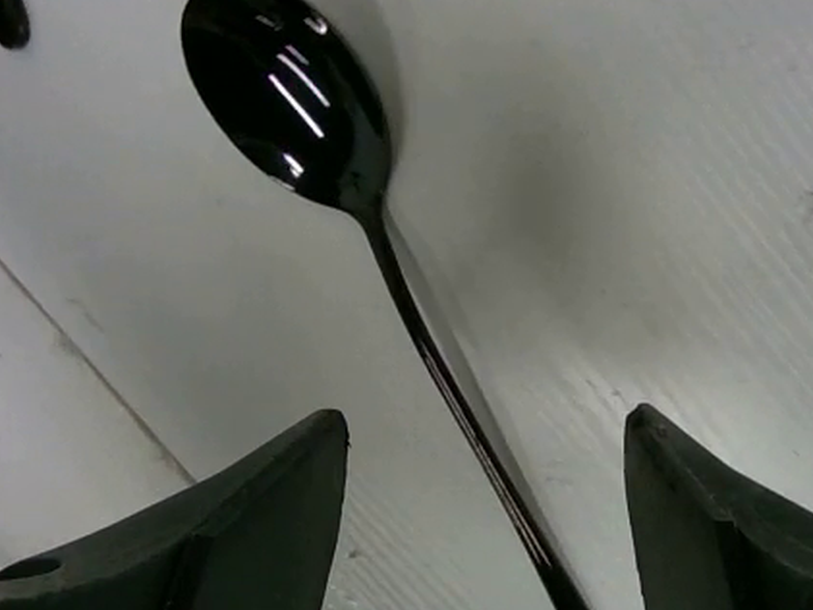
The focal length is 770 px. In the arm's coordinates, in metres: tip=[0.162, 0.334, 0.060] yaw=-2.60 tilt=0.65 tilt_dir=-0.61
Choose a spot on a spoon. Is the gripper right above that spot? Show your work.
Spoon: at (288, 91)
Spot straight below the gripper: (530, 366)
Gap right in the image: about -0.045 m
Gap up in the image: about 0.062 m
Image right, in the arm's axes = (cos(yaw), sin(yaw)) = (cos(-2.60), sin(-2.60)) = (-0.857, -0.516)
Image up, in the arm's axes = (-sin(yaw), cos(yaw)) = (0.516, -0.857)
Move = gap right * image right + gap up * image up = -0.045 * (-0.857, -0.516) + 0.062 * (0.516, -0.857) = (0.071, -0.030) m
New position = tip + move = (0.162, 0.334) + (0.071, -0.030) = (0.233, 0.304) m
Length of the move = sqrt(0.071^2 + (-0.030)^2) = 0.077 m
Lined up (within 0.02 m)? 0.077 >= 0.02, so no
